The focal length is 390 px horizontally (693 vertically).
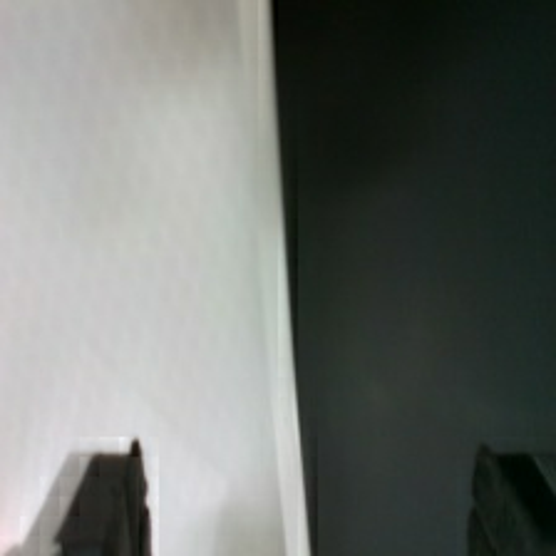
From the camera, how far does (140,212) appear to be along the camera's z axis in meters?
0.118

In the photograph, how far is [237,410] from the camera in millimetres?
134

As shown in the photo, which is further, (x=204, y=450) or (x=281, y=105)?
(x=204, y=450)

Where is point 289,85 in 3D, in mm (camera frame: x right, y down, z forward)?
(2, -31, 113)

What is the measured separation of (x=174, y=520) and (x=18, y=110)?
8.9 centimetres

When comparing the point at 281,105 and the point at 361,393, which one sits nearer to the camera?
the point at 281,105

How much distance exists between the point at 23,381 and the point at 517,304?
0.163 meters

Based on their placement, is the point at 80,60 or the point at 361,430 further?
the point at 361,430

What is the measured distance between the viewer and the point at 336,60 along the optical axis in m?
0.113

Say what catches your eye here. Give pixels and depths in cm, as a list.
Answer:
- dark table (423, 249): 12.6 cm

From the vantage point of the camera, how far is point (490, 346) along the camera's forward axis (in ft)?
0.440

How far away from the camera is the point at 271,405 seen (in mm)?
134

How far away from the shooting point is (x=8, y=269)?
119mm

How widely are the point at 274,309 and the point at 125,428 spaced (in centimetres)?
5.5

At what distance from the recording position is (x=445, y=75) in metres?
0.115

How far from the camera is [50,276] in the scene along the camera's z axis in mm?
121

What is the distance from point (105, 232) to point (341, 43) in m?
0.077

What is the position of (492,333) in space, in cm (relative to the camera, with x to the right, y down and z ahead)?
(7.1, 1.1, 13.3)
